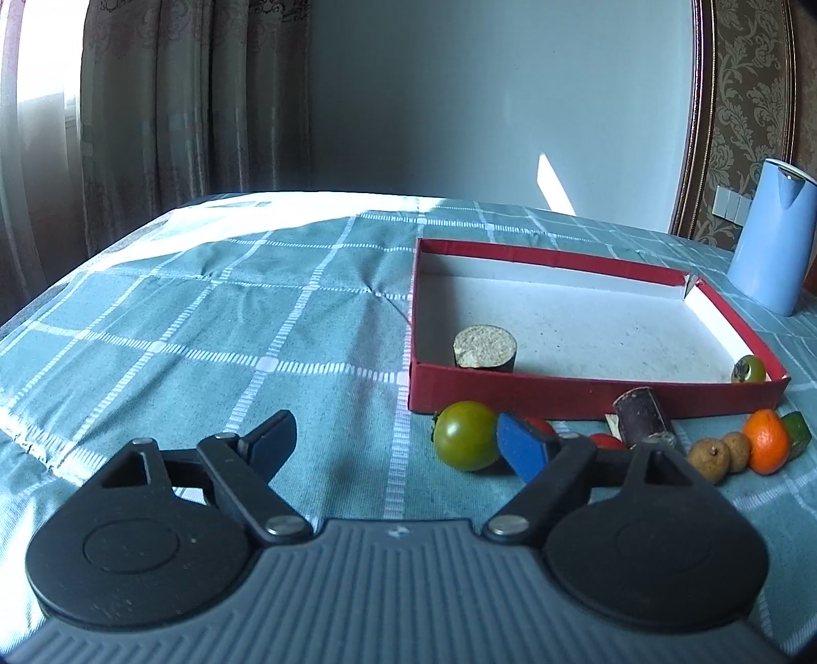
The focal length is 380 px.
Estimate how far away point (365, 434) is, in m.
0.18
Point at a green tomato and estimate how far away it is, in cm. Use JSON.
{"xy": [463, 436], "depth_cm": 15.5}
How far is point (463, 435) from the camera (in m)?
0.15
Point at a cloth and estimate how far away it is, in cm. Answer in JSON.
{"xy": [254, 305], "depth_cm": 28.5}
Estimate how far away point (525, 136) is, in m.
0.97
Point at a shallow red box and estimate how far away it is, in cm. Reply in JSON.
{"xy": [600, 328], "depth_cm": 28.2}
